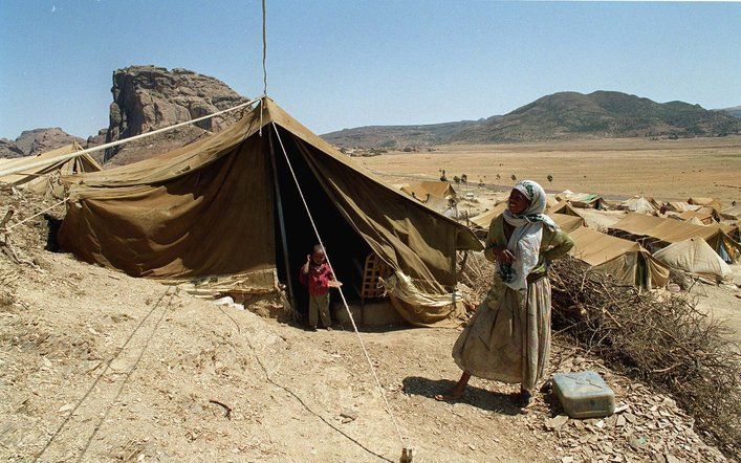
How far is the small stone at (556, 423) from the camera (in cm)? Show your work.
Opposite edges: (544, 426), (568, 418)
Real size ~ 23.8 cm
Size in pixels = sqrt((568 - 544)**2 + (426 - 418)**2) = 25 px
Focal length ~ 460 px
Depth = focal length * real size / size in pixels = 460 * 23.8 / 25 = 437.9 cm
